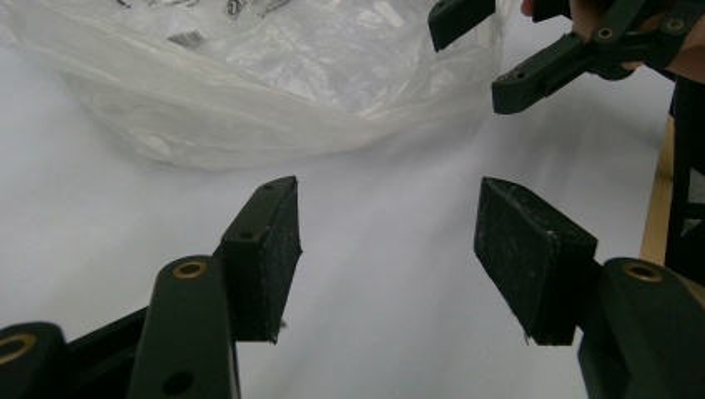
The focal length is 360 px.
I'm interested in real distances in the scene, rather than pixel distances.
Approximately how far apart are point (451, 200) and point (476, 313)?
0.232 ft

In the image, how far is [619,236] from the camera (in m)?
0.25

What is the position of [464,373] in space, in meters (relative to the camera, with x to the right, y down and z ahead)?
(0.057, 0.088, 0.182)

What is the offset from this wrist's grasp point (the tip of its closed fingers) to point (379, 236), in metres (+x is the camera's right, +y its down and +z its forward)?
(0.006, 0.019, 0.095)

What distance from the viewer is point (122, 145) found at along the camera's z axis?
0.20 metres

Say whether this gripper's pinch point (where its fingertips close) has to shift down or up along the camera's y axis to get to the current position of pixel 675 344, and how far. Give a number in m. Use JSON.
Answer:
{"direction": "down", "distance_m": 0.019}

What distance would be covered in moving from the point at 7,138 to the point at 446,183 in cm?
24.4

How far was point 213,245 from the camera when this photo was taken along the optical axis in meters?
0.18

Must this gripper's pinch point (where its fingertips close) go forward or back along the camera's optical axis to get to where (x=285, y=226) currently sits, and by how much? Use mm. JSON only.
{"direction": "back", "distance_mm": 22}

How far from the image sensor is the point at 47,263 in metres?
0.16

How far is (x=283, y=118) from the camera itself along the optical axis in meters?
0.19

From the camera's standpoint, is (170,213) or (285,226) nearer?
(285,226)

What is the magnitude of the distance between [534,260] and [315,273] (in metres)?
0.13

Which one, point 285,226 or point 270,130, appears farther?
point 270,130

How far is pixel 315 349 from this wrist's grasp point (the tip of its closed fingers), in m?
0.10

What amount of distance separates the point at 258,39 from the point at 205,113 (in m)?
0.10

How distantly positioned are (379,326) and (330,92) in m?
0.16

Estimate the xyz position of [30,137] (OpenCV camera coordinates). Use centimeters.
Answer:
(-16.7, -3.2, 18.6)

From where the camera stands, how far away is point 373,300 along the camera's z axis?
18.9cm

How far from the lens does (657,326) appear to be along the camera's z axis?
0.05 meters

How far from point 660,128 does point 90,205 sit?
440 millimetres

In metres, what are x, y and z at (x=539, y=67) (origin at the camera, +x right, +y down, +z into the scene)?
(0.080, -0.057, 0.153)

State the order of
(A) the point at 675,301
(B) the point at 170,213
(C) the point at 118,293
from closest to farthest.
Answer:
(A) the point at 675,301 < (C) the point at 118,293 < (B) the point at 170,213

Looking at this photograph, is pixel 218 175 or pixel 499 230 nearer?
pixel 499 230

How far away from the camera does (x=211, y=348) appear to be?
52mm

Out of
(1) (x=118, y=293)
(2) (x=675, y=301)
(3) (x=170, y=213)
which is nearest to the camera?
(2) (x=675, y=301)

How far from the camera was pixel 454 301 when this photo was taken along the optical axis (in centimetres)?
19.9
